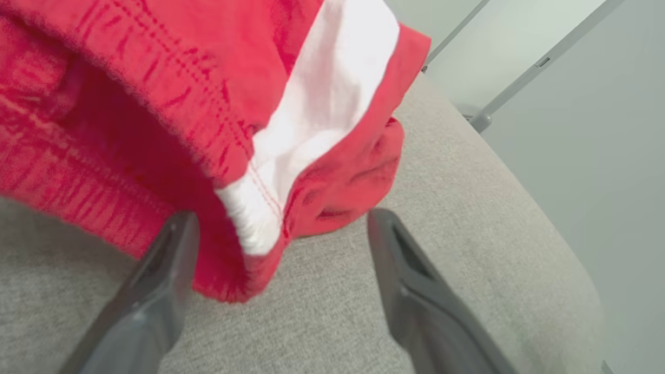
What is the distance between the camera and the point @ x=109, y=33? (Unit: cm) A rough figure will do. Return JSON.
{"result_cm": 8}
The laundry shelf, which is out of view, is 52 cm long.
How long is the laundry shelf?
52 cm
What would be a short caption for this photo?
Gripper reaching for red and white clothing
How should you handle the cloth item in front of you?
Pinch a fold of the fabric gently and lift it slowly so it doesn't snag.
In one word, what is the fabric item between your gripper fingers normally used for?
Wearing
